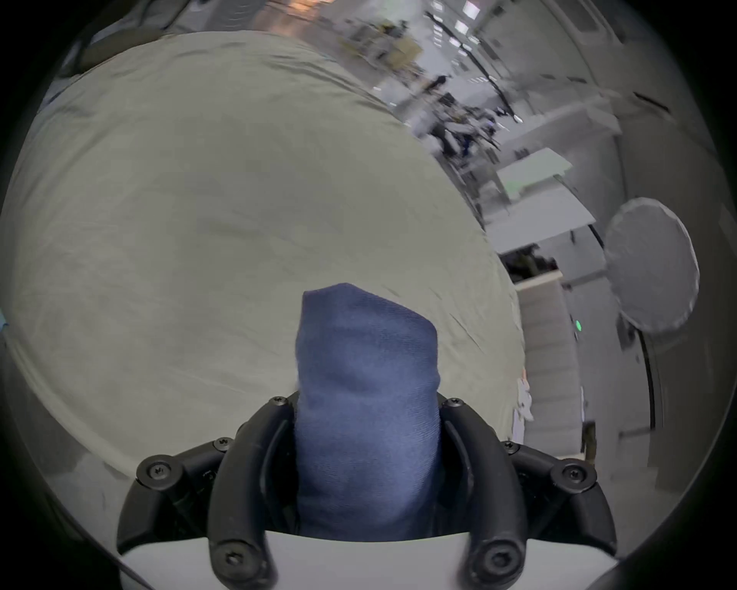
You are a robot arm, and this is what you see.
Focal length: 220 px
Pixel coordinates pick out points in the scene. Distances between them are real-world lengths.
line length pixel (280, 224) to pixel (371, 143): 38.4 centimetres
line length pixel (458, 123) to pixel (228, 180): 444.0 centimetres
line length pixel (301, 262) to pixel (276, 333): 8.5 centimetres
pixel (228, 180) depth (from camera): 19.2 centimetres
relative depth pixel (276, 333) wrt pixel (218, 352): 4.4 centimetres
